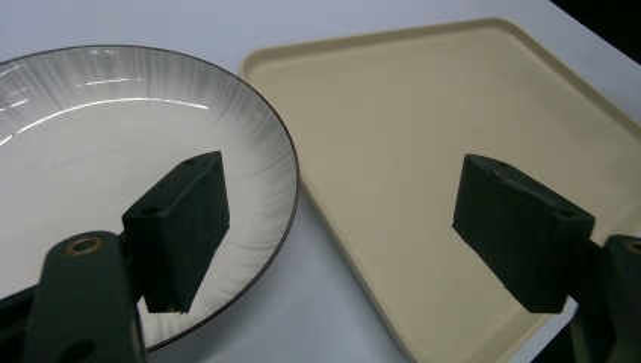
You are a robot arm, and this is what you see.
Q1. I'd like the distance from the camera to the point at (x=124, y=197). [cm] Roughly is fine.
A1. around 18cm

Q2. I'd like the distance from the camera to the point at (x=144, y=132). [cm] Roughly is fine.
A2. around 20cm

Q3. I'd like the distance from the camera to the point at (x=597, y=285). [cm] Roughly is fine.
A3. around 7cm

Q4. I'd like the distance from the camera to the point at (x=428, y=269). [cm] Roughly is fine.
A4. around 21cm

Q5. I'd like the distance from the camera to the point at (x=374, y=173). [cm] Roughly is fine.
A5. around 24cm

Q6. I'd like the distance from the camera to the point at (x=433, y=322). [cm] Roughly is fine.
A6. around 19cm

